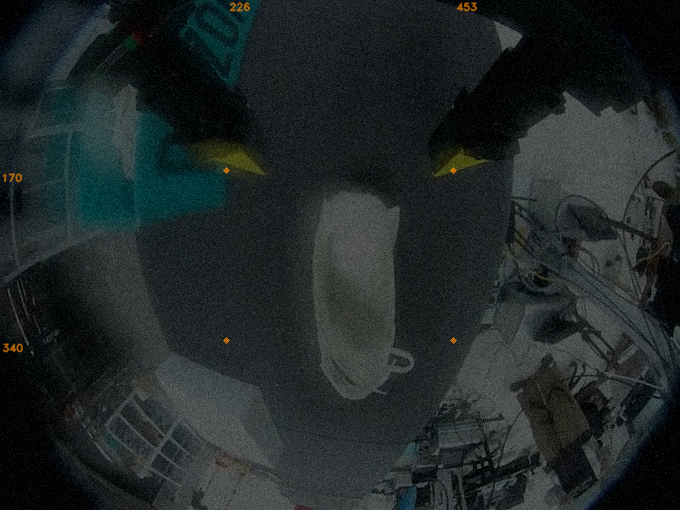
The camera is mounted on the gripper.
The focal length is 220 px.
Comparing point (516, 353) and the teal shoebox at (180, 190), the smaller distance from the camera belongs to the teal shoebox at (180, 190).
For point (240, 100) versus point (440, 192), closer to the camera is point (240, 100).
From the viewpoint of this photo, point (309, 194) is 274 mm away.
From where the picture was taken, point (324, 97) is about 233 mm away.
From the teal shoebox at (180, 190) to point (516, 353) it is 1888 mm.
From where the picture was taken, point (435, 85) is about 210 mm away.
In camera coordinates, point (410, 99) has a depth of 221 mm.
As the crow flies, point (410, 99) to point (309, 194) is 178 mm.
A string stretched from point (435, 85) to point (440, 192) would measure 144 mm.
